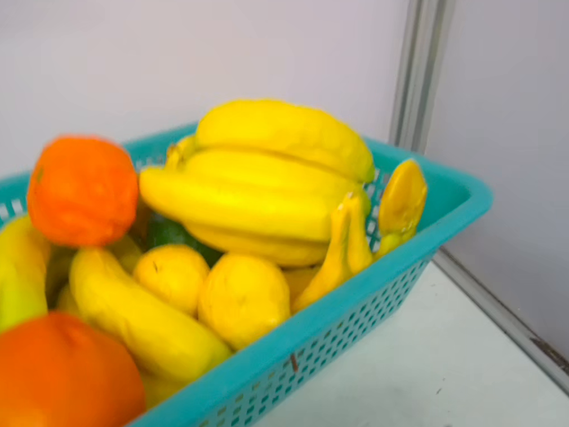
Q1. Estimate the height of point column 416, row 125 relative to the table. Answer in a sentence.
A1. Its height is 7.4 centimetres.

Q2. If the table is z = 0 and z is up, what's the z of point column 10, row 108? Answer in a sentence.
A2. It's 13.0 centimetres up.

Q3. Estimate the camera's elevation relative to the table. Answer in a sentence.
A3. The camera is at 22.6 centimetres.

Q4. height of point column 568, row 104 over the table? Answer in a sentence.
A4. Its height is 13.6 centimetres.

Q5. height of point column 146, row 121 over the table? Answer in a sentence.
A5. It's 10.4 centimetres up.

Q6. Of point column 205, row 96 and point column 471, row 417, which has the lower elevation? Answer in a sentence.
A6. It's point column 471, row 417.

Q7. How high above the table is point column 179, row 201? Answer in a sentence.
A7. It's 11.9 centimetres up.

